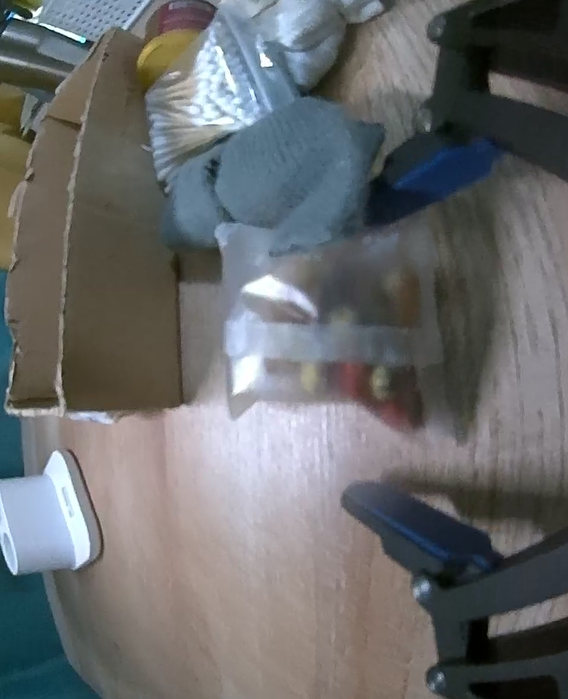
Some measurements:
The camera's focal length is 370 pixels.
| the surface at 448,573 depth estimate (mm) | 64 |
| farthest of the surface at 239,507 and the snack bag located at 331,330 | surface at 239,507 |
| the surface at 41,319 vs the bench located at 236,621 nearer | bench located at 236,621 |
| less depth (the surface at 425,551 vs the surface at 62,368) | surface at 425,551 |
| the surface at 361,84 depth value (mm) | 130 |
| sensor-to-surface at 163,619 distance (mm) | 191 |
